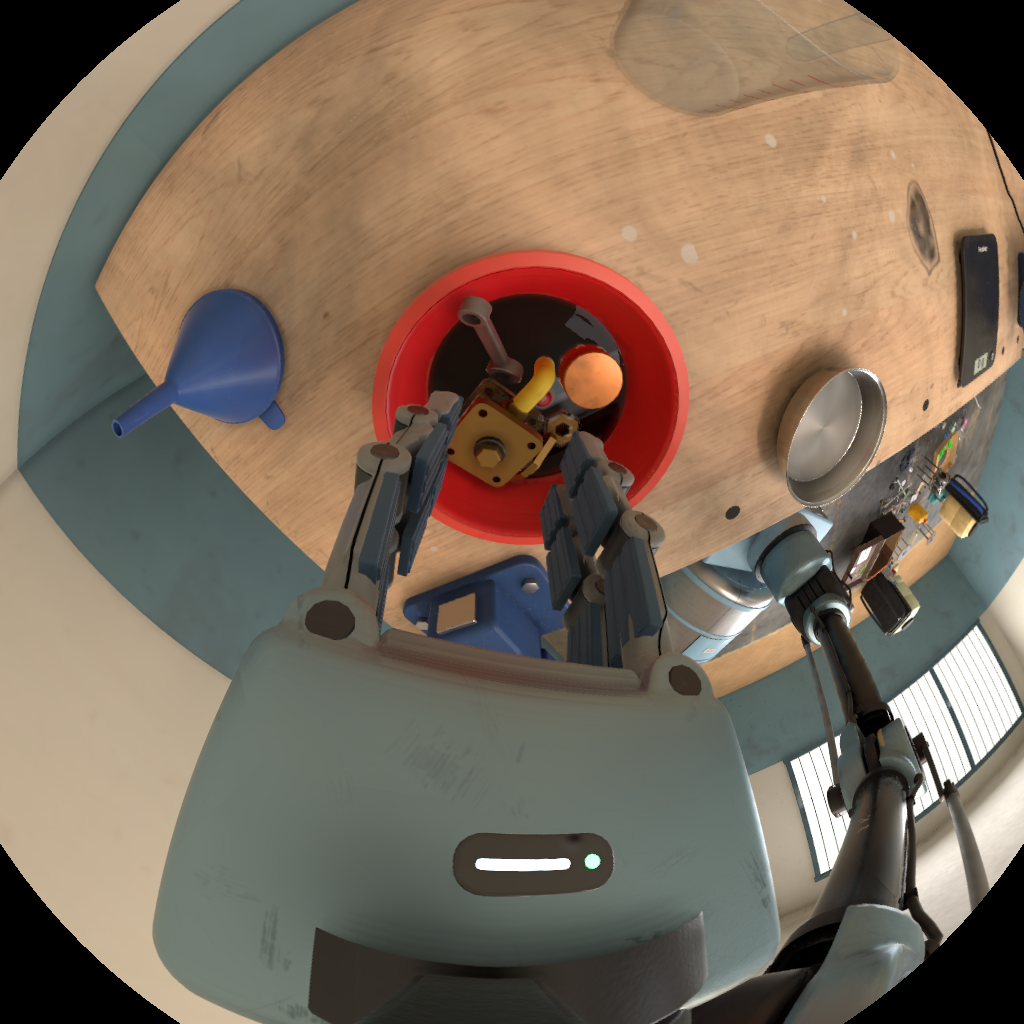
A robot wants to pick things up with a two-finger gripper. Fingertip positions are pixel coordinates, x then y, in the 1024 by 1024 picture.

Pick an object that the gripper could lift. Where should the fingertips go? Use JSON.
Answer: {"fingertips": [[153, 380], [166, 421]]}

